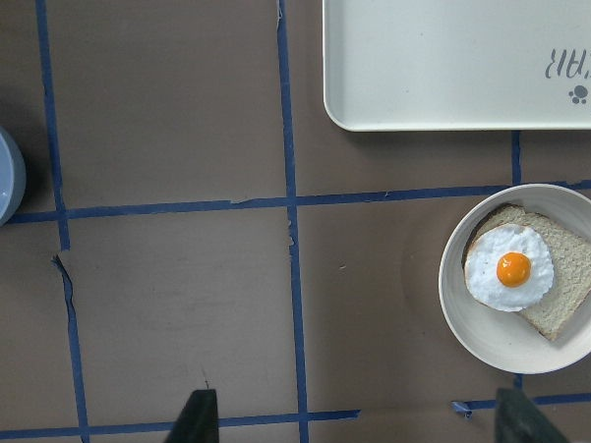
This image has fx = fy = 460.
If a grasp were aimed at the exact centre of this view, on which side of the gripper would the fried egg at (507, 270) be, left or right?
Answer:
Right.
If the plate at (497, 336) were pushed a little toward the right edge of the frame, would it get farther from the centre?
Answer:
Yes.
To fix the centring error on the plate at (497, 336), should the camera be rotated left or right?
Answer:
Right.
